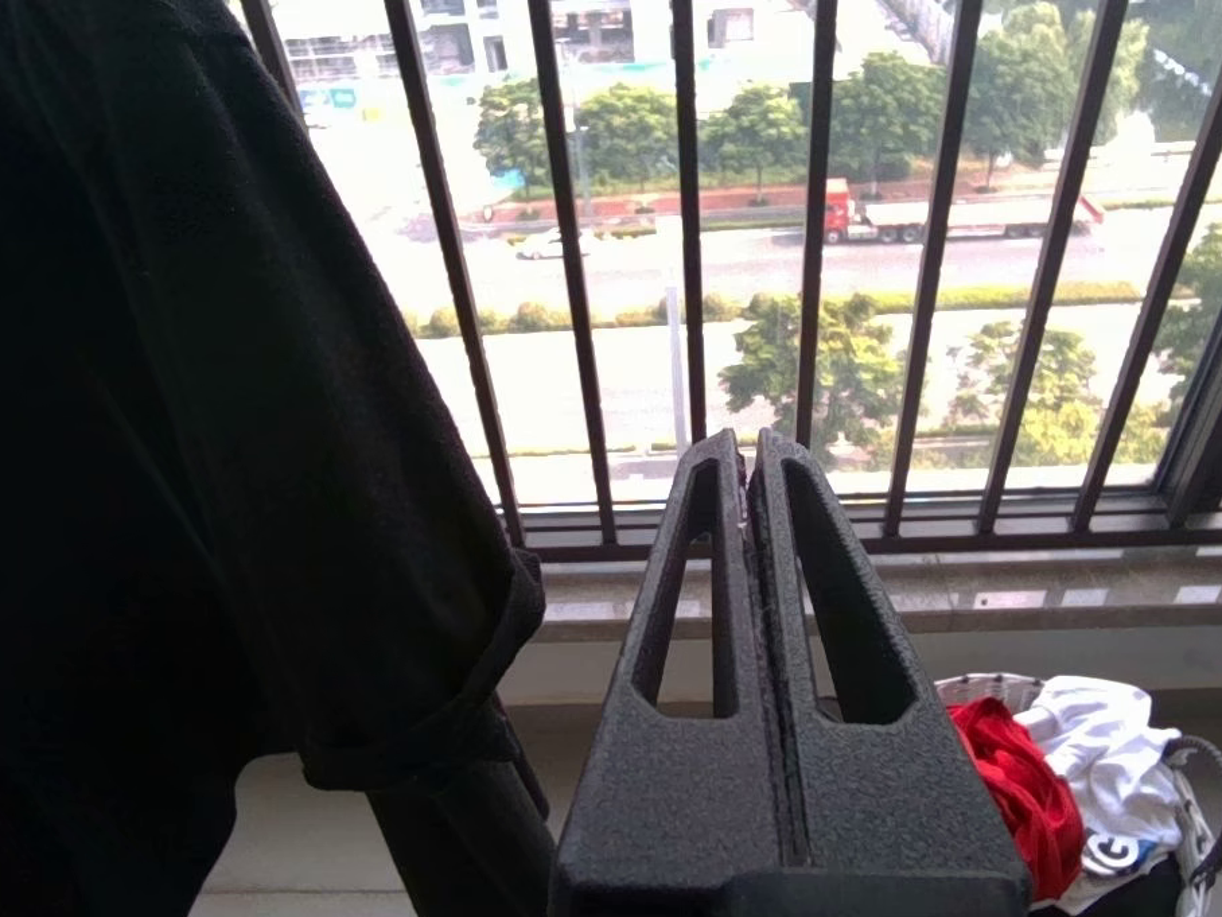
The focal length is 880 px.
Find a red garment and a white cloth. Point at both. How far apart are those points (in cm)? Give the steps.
Red garment: pixel (1034, 796), depth ≈ 80.7 cm
White cloth: pixel (1088, 718), depth ≈ 91.1 cm
Gap in the image plane ≈ 11.1 cm
Depth gap = 91.1 - 80.7 = 10.4 cm
Straight-line distance = sqrt(gap in the image plane^2 + depth gap^2) = sqrt(11.1^2 + 10.4^2) = 15.2 cm
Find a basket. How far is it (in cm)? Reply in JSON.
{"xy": [1201, 853], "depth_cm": 81.8}
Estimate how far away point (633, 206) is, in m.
0.89
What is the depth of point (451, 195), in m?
0.88
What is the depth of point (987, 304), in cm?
96.7
